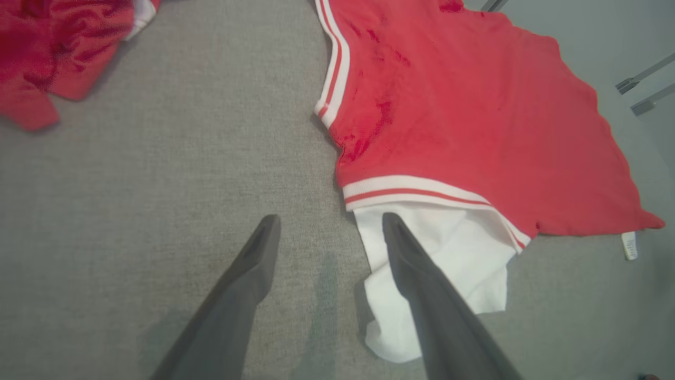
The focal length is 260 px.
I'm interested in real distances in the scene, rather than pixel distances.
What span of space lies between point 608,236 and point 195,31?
435 mm

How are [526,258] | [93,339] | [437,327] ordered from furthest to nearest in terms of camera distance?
[526,258], [93,339], [437,327]

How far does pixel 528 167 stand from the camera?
243mm

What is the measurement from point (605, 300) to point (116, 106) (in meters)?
0.425

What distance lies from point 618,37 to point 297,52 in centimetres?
124.0

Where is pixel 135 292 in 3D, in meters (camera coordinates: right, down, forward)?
(-0.095, 0.043, 0.118)

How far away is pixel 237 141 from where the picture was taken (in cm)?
15.6

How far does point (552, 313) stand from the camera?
0.688 feet

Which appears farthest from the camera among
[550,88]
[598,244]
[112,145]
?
[550,88]

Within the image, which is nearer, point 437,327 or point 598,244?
point 437,327

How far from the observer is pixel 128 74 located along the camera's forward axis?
0.483ft

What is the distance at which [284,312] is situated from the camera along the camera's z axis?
0.138 meters

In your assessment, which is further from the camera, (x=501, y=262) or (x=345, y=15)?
(x=345, y=15)

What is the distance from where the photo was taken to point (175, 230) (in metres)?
0.131

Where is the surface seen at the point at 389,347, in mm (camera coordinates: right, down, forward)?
(27, 78, 137)

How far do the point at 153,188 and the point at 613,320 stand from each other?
0.402 metres

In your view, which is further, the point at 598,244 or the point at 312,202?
the point at 598,244

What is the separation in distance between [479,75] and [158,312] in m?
0.331

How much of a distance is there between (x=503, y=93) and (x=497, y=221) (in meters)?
0.173

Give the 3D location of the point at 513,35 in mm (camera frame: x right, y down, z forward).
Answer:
(238, -224, 340)

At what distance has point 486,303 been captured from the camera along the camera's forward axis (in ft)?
0.597

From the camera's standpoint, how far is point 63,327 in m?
0.105

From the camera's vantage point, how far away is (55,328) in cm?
10.4
